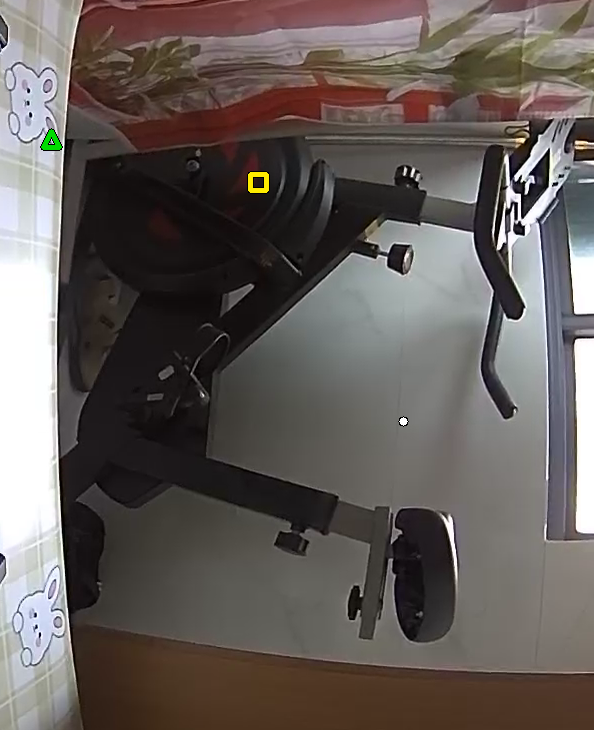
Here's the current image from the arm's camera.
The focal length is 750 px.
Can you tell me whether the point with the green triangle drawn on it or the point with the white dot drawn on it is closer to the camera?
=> the point with the green triangle drawn on it
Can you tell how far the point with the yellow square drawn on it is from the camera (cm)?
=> roughly 138.3 centimeters
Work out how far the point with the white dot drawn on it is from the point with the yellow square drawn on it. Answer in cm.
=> roughly 54.0 centimeters
